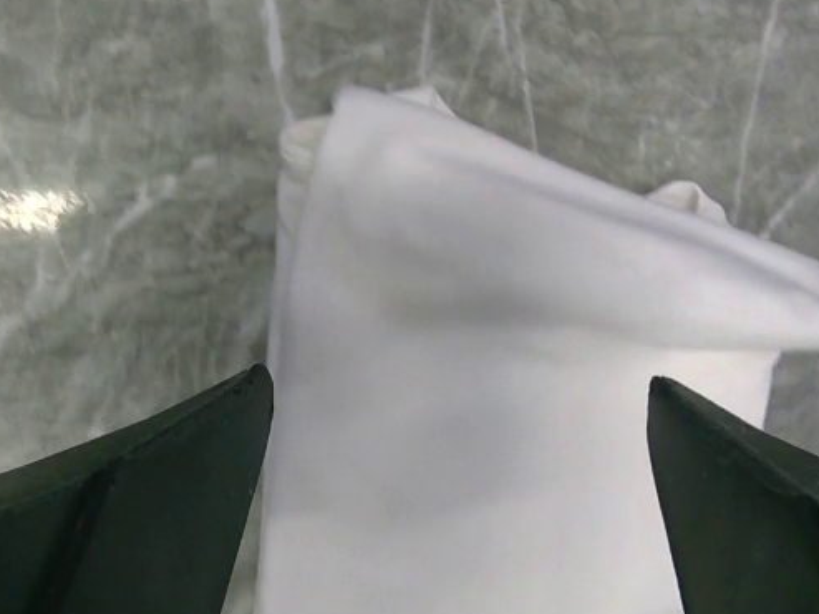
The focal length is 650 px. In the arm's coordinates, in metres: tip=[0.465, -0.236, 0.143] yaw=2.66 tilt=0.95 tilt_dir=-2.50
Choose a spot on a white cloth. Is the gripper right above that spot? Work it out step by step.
White cloth: at (483, 302)
Going straight down, the gripper lands at: (336, 348)
Offset right in the picture ≈ 0.052 m
Offset up in the picture ≈ 0.016 m
Picture right, in the arm's axes = (cos(yaw), sin(yaw)) = (cos(2.66), sin(2.66)) = (-0.886, 0.463)
Picture up, in the arm's axes = (-sin(yaw), cos(yaw)) = (-0.463, -0.886)
Move = offset right · picture right + offset up · picture up = 0.052 · (-0.886, 0.463) + 0.016 · (-0.463, -0.886) = (-0.053, 0.010) m
New position = tip + move = (0.465, -0.236) + (-0.053, 0.010) = (0.412, -0.226) m
Distance to move = √((-0.053)² + 0.010²) = 0.054 m
Lined up (within 0.02 m)? 0.054 ≥ 0.02, so no
